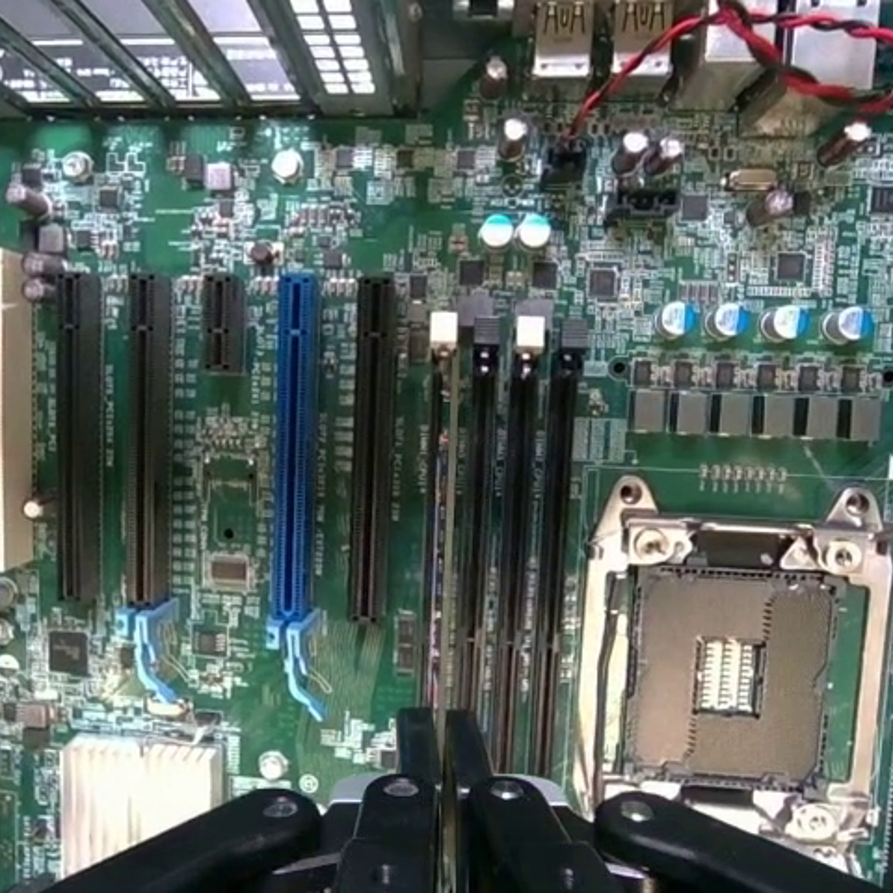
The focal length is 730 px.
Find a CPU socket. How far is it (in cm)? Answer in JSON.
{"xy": [737, 652], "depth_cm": 19.2}
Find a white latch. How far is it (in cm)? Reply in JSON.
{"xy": [443, 330], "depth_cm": 17.6}
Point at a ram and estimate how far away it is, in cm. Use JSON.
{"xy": [439, 538], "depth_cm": 19.7}
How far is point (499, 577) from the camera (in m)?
0.196
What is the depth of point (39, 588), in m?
0.212
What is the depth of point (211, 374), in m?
0.202
